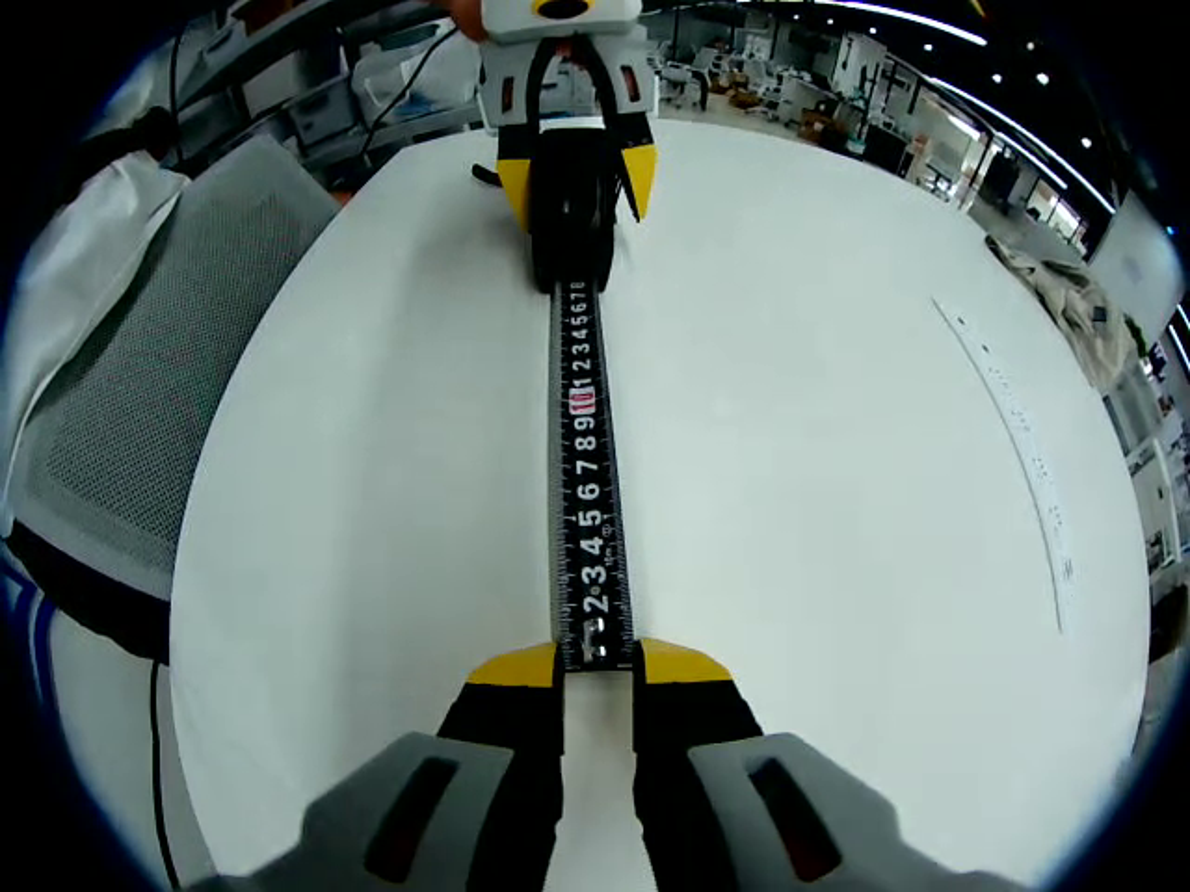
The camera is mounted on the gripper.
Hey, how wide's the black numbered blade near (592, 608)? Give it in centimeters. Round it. 2 centimeters
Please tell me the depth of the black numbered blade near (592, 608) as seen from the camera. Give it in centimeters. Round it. 12 centimeters
